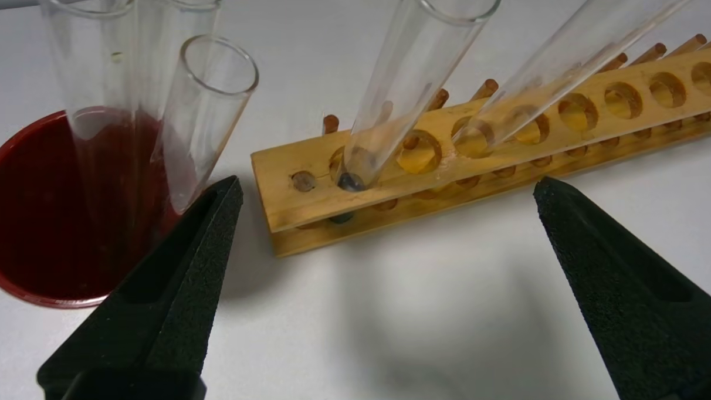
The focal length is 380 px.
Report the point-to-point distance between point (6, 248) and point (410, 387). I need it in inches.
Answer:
8.1
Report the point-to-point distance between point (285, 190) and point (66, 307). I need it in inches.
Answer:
3.5
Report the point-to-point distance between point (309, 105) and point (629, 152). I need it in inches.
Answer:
9.3
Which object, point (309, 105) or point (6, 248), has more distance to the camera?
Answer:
point (309, 105)
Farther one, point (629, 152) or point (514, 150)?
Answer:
point (629, 152)
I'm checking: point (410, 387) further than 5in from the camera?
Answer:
yes
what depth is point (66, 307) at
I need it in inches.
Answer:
5.3
